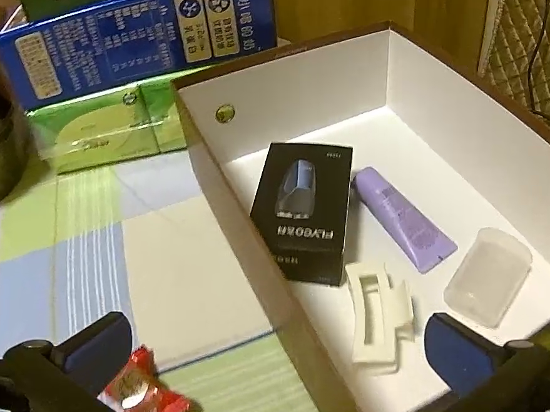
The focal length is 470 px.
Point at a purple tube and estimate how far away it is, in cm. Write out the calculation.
Position in the image: (401, 218)
Opposite edges: (354, 175), (441, 262)
Size in the image = √((441 - 354)² + (262 - 175)²) = 123 px
Actual size ≈ 11.3 cm
Distance = focal length · actual size / size in the image = 470 · 11.3 / 123 = 43.2 cm
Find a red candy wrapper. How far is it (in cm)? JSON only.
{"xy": [144, 391], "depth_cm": 30.4}
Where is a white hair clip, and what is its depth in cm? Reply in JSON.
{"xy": [379, 319], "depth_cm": 33.5}
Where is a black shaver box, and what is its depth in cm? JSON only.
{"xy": [304, 209], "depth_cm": 38.4}
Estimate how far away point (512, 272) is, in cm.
35.9
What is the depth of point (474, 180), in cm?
44.3
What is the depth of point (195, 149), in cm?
40.0
